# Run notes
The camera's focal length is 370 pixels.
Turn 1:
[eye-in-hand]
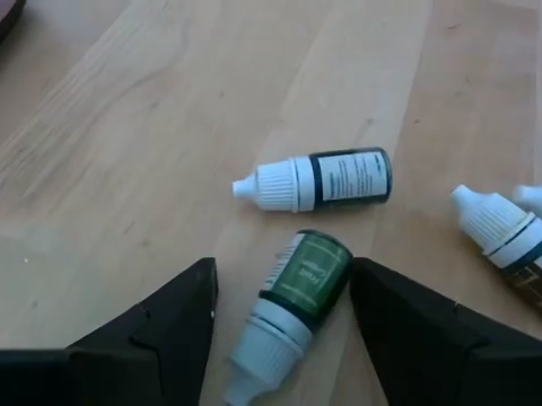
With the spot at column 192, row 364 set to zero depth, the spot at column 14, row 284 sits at 2.9 centimeters.
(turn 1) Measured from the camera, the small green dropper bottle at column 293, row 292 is 9.5 centimeters away.
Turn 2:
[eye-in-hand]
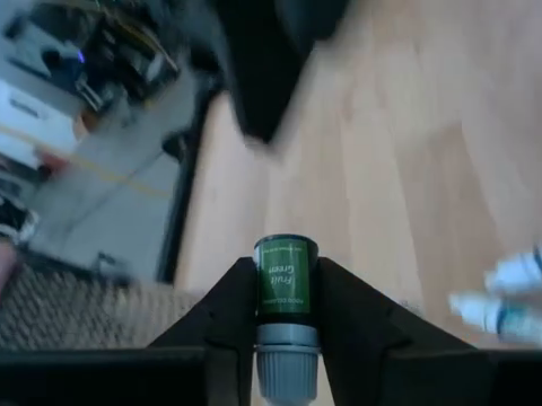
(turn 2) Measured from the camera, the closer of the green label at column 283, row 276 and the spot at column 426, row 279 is the green label at column 283, row 276.
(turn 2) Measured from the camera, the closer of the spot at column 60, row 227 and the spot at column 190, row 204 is the spot at column 190, row 204.
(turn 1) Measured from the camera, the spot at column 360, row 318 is 9.9 centimeters away.
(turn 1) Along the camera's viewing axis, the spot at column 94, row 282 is 10.9 centimeters out.
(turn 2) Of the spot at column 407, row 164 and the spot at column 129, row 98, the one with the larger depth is the spot at column 129, row 98.
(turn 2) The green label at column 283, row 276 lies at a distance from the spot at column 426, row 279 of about 16.7 centimeters.
